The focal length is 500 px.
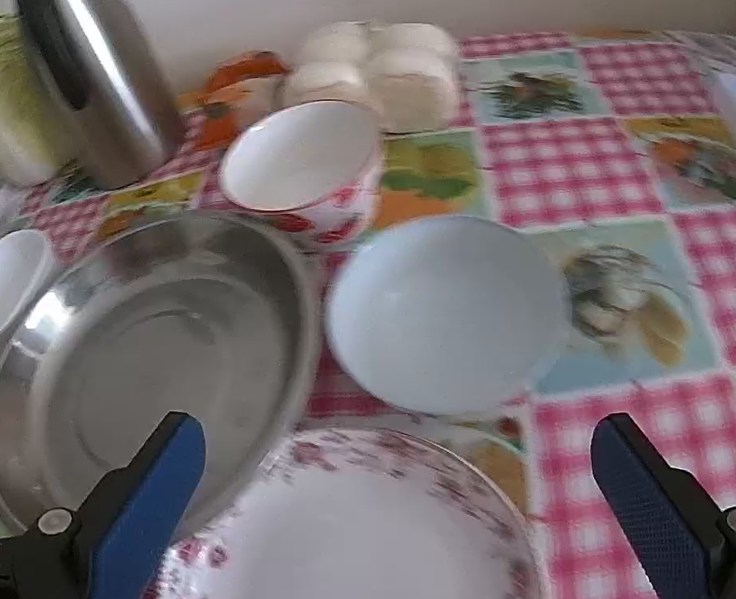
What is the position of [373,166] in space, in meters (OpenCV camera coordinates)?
(0.003, -0.081, 0.295)

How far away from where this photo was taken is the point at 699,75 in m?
0.376

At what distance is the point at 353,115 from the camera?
1.072 ft

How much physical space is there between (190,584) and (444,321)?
19.1 cm

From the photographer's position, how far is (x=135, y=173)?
451 mm

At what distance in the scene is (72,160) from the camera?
516 mm

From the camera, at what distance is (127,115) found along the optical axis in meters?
0.412

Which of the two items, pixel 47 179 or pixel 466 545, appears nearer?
pixel 466 545

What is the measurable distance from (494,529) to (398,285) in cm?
13.7

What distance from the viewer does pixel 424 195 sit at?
1.149ft

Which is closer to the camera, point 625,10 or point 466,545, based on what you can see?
point 466,545

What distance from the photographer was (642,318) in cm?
25.9

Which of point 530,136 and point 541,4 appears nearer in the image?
point 530,136

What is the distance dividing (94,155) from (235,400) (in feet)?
1.108

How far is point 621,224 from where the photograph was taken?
0.299 meters

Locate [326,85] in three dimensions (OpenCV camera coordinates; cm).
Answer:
(-3.4, -16.4, 35.6)

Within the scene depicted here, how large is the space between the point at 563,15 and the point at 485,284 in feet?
1.416
